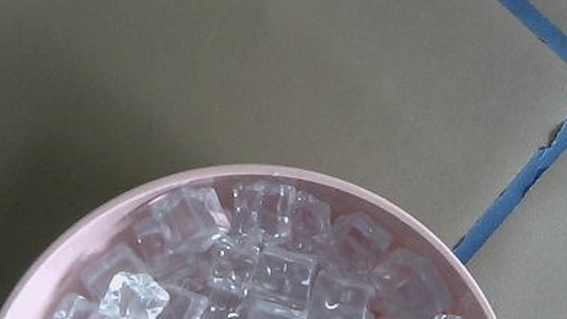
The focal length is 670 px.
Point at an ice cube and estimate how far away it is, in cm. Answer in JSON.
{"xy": [135, 299], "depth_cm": 27.7}
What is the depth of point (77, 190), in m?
0.34
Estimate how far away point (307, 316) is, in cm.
28.2
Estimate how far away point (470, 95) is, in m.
0.35
